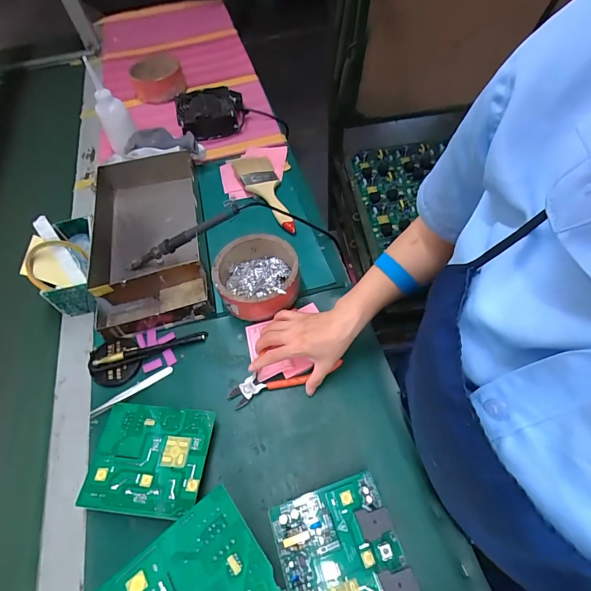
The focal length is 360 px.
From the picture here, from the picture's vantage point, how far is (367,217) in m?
1.04

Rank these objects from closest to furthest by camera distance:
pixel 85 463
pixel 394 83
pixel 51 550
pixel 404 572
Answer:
1. pixel 404 572
2. pixel 51 550
3. pixel 85 463
4. pixel 394 83

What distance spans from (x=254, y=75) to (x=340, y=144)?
35.9 centimetres

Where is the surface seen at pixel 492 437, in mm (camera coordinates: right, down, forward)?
(121, 87, 224)

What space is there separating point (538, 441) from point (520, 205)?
13.2 cm

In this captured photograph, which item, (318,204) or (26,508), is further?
(318,204)

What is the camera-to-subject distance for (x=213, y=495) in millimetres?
288

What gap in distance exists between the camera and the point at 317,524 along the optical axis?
366 millimetres

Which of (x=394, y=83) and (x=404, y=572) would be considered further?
(x=394, y=83)

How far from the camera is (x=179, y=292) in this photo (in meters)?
0.53

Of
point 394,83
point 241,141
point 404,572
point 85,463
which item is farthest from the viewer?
point 394,83

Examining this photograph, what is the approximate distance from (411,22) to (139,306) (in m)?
0.91

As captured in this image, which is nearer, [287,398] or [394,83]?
[287,398]

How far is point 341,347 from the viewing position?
441 millimetres

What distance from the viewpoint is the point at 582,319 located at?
169mm

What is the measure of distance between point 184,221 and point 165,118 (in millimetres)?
387

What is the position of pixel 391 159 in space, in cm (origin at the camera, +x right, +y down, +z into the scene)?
(31.1, -44.0, 117.7)

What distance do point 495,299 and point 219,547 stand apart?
0.25m

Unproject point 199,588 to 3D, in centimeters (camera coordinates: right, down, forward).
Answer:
(-6.5, 20.0, 24.9)

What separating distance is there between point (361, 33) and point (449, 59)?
313mm

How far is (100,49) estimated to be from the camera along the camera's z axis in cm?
103.8

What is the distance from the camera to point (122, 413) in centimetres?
44.9

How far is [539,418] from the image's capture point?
199 mm
